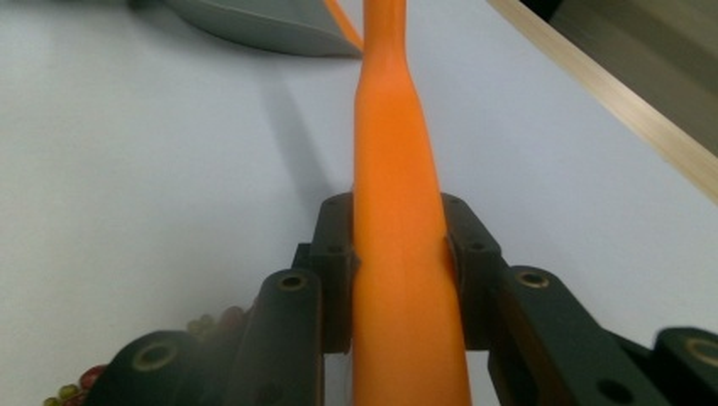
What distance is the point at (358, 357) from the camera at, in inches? 2.8 inches
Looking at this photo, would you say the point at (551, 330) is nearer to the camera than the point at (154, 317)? yes
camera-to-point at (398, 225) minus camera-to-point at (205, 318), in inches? -1.9 inches
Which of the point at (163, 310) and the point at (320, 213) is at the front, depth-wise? the point at (320, 213)
